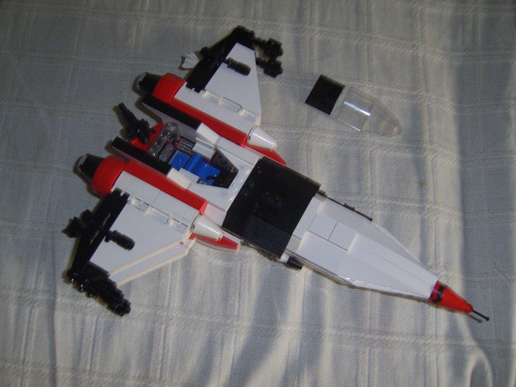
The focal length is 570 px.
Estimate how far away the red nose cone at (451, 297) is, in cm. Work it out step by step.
Edge pixels: (432, 290), (472, 310)
True size: about 3.2 cm
Size in pixels = sqrt((472 - 432)^2 + (310 - 290)^2) = 45 px
Depth = focal length * true size / size in pixels = 570 * 3.2 / 45 = 40.5 cm
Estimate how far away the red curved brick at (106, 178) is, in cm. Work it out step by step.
Edge pixels: (118, 157), (96, 194)
True size: about 3.2 cm
Size in pixels = sqrt((118 - 96)^2 + (194 - 157)^2) = 43 px
Depth = focal length * true size / size in pixels = 570 * 3.2 / 43 = 42.4 cm
